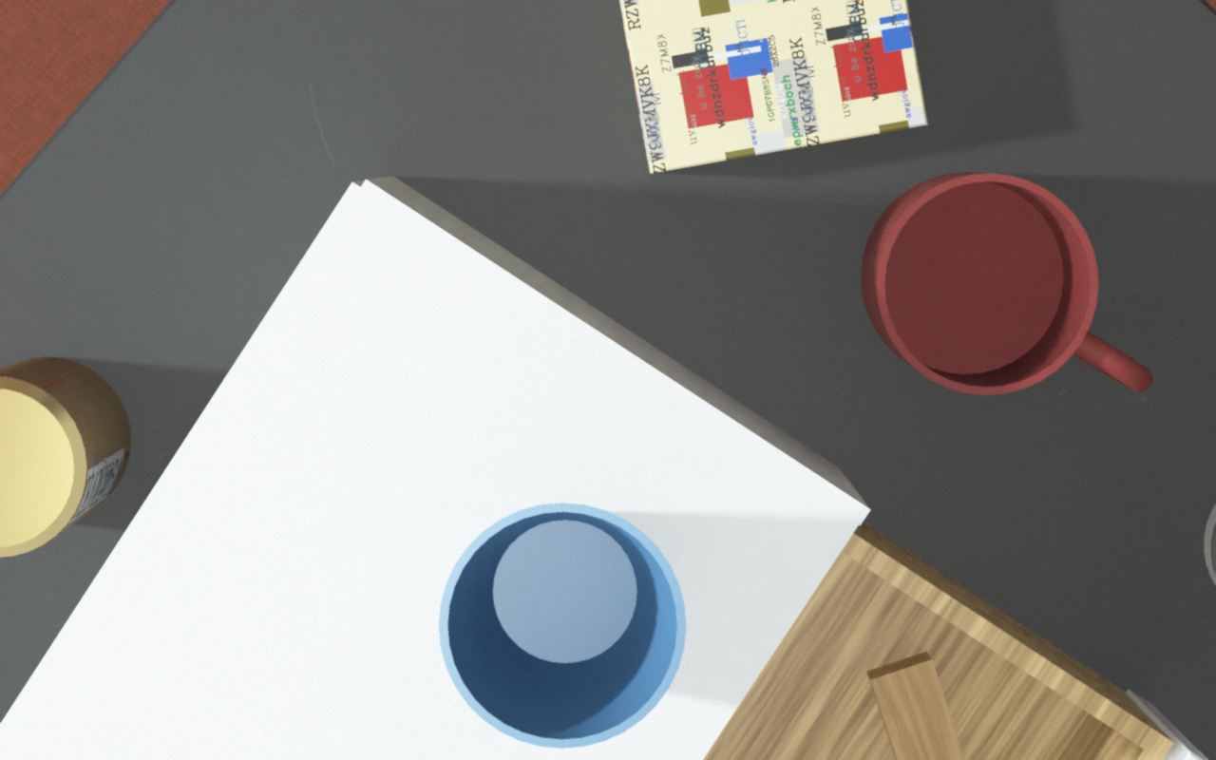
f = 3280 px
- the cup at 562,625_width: 0.08 m.
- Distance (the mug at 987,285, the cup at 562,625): 0.25 m.
